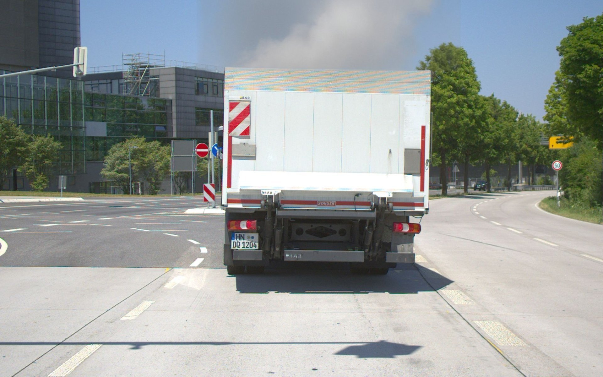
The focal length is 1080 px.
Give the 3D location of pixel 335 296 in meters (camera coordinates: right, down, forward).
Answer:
(0.45, 1.37, 13.25)

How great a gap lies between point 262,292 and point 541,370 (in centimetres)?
563

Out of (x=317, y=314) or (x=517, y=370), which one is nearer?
(x=517, y=370)

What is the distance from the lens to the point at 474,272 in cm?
1671

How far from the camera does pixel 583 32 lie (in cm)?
5563

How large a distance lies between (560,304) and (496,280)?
2.76 m

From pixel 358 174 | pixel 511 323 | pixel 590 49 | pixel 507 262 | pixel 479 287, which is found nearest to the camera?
pixel 511 323

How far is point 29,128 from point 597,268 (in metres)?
66.2

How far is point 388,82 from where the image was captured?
41.8ft

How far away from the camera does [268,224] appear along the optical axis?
15.1 m

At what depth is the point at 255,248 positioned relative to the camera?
12.9m

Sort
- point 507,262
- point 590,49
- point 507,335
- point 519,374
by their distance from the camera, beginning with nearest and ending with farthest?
point 519,374 < point 507,335 < point 507,262 < point 590,49

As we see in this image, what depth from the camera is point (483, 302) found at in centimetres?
1291

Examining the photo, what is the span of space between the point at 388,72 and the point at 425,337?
385 cm

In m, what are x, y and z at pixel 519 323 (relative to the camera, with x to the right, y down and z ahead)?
(2.26, 1.42, 11.04)

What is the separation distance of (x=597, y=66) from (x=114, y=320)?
46.0m

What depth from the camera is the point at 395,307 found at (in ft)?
40.2

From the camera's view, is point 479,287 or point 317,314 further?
point 479,287

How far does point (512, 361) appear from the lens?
8.93 meters

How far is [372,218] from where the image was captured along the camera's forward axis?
41.9ft

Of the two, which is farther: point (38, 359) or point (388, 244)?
point (388, 244)

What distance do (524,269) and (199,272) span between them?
5.31 m

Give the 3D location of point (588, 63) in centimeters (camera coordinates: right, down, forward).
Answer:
(1441, -599, 5364)
